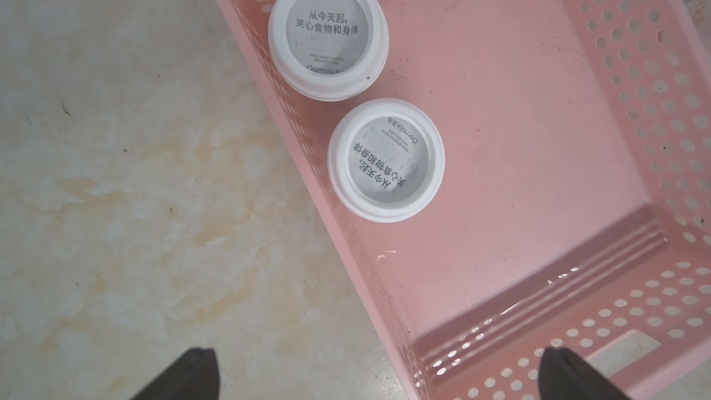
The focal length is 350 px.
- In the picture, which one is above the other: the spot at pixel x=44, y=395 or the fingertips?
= the fingertips
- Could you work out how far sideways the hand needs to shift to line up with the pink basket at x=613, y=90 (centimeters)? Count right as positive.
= +19.4
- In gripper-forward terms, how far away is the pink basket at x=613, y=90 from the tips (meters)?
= 0.205
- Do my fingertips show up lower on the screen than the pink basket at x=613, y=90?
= yes
